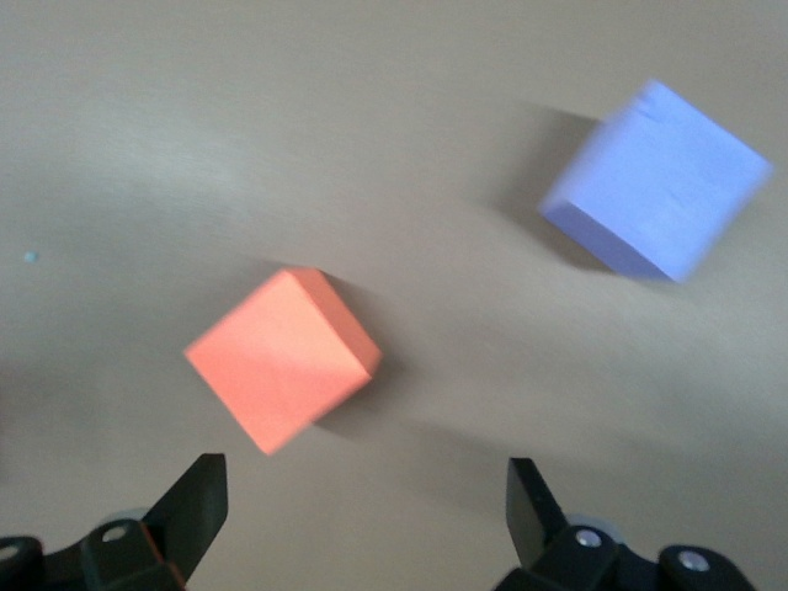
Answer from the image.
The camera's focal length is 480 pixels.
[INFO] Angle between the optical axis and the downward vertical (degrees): 5°
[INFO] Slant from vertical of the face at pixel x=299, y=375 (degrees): 89°
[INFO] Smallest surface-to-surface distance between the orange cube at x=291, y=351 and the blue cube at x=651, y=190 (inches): 4.3 inches
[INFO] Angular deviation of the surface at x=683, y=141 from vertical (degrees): 83°
